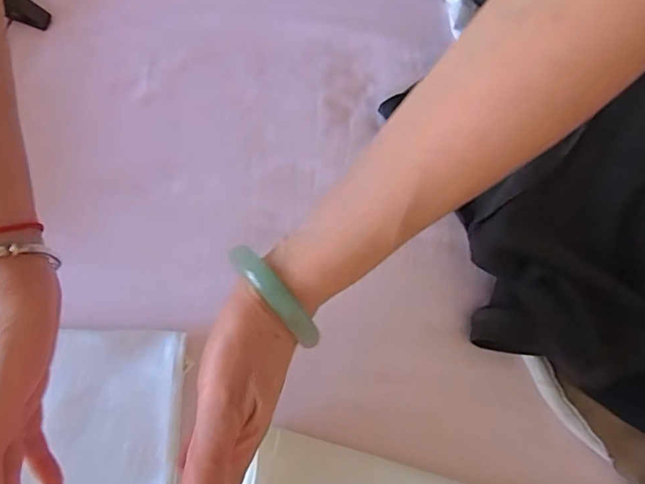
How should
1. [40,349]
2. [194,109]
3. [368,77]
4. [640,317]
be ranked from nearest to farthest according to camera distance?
[40,349] → [640,317] → [194,109] → [368,77]

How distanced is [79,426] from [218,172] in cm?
23.1

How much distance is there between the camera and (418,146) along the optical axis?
0.771 feet

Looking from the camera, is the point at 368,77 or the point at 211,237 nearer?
the point at 211,237

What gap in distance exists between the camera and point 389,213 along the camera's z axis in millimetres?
237

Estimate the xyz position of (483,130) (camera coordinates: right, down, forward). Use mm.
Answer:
(68, -49, 229)

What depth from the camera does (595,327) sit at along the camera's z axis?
0.394 meters

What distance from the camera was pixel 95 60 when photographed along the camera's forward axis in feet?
1.432

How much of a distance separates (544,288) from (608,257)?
0.054m

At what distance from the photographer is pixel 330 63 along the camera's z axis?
486 millimetres

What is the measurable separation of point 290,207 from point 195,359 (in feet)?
0.495

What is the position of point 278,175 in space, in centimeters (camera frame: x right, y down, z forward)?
(-4.1, -6.0, 43.9)

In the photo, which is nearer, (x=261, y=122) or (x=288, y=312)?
(x=288, y=312)

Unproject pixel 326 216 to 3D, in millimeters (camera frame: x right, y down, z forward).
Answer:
(0, -13, 250)

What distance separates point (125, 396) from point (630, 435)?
0.378 metres

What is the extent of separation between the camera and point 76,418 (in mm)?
328

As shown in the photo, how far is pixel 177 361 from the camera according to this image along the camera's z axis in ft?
1.166

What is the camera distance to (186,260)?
39.1cm

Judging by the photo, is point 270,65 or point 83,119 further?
point 270,65

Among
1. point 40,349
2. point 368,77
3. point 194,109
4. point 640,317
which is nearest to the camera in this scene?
point 40,349

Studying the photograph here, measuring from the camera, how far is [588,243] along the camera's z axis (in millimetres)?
413

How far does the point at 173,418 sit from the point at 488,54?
30.0 centimetres

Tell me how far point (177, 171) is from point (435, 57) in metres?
0.285
